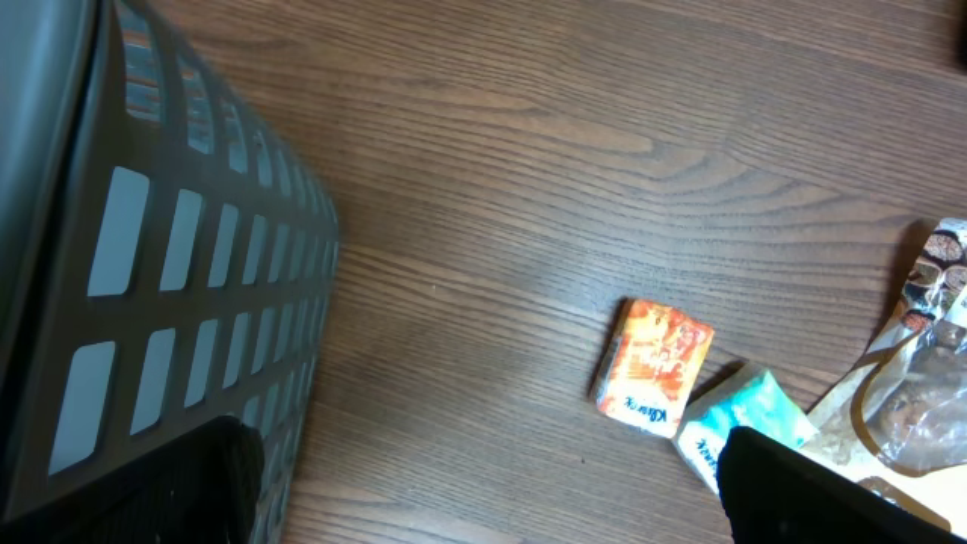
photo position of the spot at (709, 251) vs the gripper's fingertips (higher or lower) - Higher.
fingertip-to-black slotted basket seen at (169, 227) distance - 0.091 metres.
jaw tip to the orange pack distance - 0.238 metres.
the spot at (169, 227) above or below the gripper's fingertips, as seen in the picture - Above.
